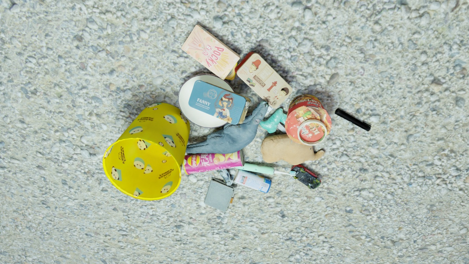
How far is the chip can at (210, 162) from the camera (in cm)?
119.6
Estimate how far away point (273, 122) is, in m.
1.084
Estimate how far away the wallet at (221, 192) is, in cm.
130.7
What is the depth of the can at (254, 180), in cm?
124.0
